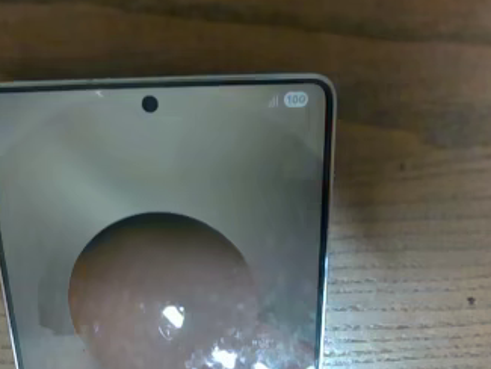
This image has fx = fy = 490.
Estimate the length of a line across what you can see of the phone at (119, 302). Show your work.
True size: about 7.6 cm
Endpoints: (5, 302), (322, 302)
Size in pixels = 322 - 5 = 317 px
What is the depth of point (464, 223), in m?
0.12
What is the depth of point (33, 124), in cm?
10.3
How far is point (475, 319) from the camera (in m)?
0.13
